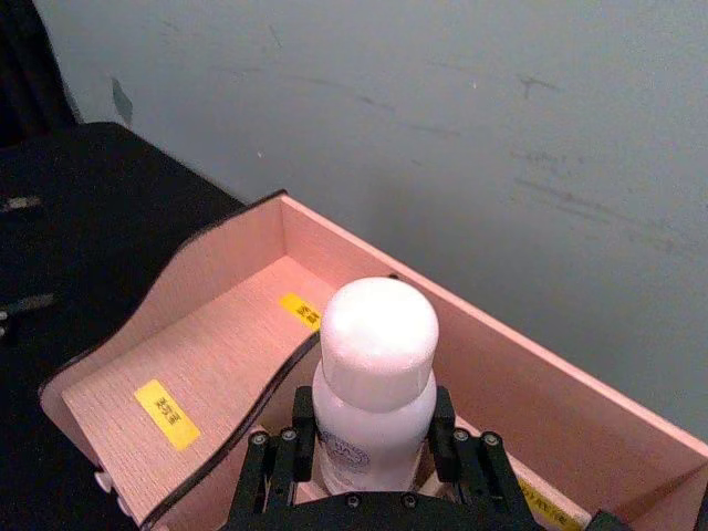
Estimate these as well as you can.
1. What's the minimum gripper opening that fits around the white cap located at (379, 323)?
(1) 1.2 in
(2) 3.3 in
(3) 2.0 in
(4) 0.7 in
1
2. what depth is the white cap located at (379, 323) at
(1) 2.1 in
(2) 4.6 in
2
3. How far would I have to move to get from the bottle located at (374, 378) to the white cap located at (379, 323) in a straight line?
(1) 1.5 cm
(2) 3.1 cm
1
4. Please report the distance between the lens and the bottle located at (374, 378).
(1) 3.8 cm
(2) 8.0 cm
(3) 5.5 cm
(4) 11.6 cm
4
